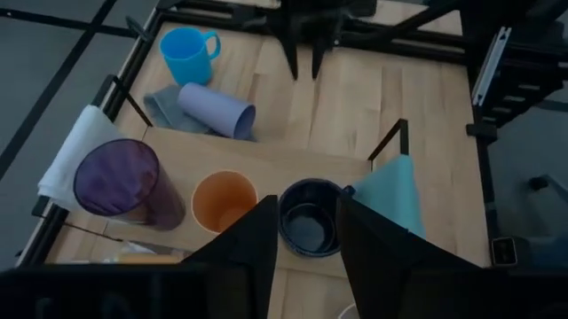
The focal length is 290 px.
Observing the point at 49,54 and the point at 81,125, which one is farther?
the point at 49,54

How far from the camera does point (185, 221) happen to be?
445 mm

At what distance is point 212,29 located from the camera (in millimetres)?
683

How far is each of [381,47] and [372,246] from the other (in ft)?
2.286

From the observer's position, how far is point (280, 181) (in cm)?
48.0

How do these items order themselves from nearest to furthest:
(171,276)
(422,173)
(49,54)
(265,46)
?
(171,276) < (422,173) < (265,46) < (49,54)

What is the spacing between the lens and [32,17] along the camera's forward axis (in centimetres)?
184.8

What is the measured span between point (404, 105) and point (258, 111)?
309 mm

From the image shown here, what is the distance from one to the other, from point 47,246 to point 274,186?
37.6 centimetres

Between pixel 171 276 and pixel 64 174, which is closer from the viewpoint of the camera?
pixel 171 276

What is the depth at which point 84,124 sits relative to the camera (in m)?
0.353

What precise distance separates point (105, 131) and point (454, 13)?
2.712 feet

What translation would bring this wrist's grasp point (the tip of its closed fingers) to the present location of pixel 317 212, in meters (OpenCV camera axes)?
(0.037, 0.055, 0.324)

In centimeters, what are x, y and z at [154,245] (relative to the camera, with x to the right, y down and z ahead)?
(-19.7, 12.4, 43.0)

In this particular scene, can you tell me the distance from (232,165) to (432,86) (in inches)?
18.73

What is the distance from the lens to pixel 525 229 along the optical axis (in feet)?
4.572

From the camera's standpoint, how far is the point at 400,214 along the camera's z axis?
323mm

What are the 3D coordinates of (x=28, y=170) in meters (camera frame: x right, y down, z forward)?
(-1.264, 0.039, 1.398)

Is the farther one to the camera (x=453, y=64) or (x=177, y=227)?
(x=453, y=64)

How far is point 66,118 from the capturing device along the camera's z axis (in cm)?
153.2

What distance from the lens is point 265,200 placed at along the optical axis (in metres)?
0.099

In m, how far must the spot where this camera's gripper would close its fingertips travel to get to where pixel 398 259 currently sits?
0.050

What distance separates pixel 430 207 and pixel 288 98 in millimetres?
346

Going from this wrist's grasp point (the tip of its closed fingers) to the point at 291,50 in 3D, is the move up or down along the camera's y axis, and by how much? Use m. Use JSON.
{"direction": "up", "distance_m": 0.169}

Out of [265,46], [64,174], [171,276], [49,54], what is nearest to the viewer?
[171,276]

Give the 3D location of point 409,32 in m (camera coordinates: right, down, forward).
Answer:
(0.295, -0.311, 0.679)

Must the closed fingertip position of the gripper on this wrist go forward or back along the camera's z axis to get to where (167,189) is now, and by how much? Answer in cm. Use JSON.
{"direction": "forward", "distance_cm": 23.0}
